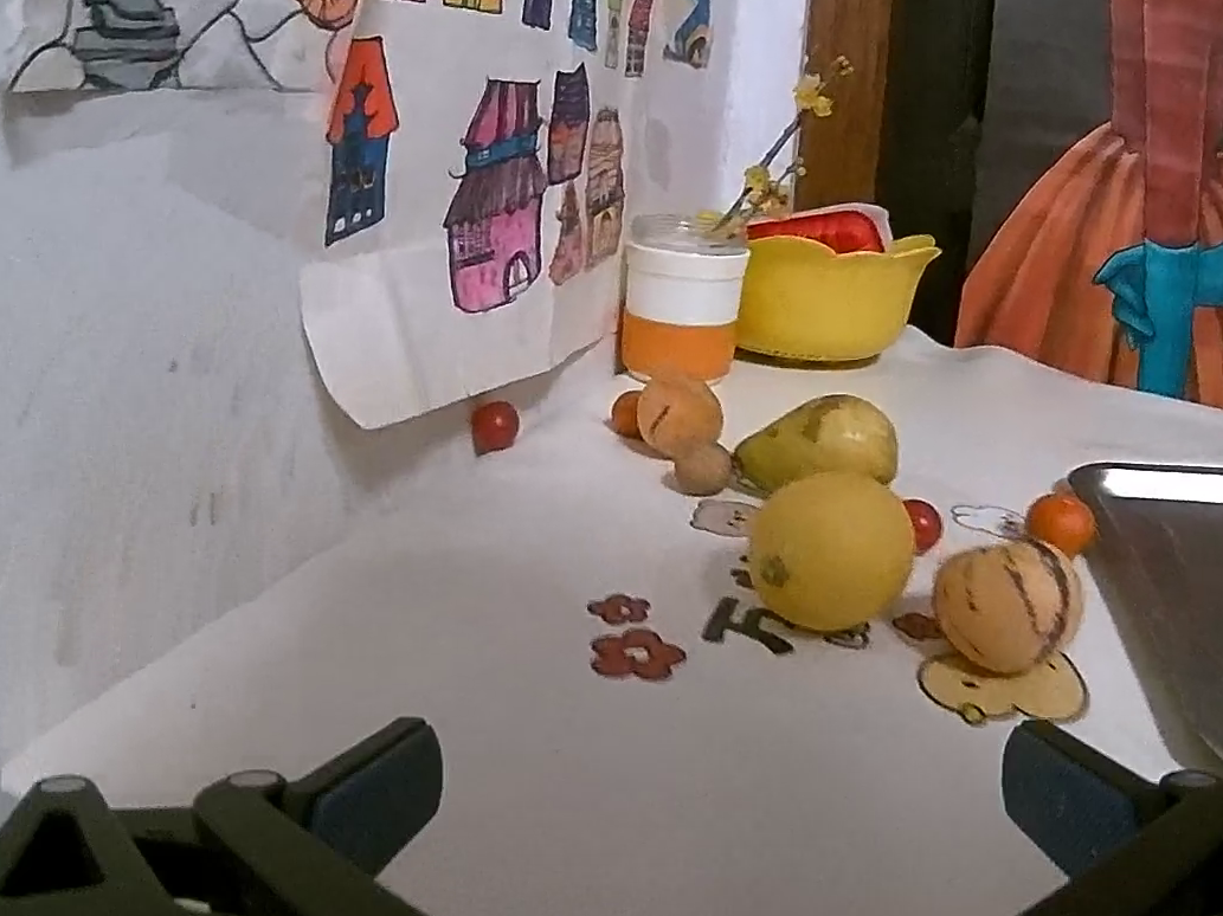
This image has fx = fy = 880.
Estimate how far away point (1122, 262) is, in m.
0.938
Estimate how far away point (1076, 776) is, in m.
0.108
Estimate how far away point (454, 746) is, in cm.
22.8
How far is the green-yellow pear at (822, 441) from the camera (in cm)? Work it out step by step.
Real size: about 7.5 cm
Opposite edges: (734, 449), (896, 436)
Size in the image = sqrt((896 - 734)^2 + (449 - 436)^2) = 163 px
Distance = focal length * real size / size in the image = 880 * 7.5 / 163 = 40.5 cm
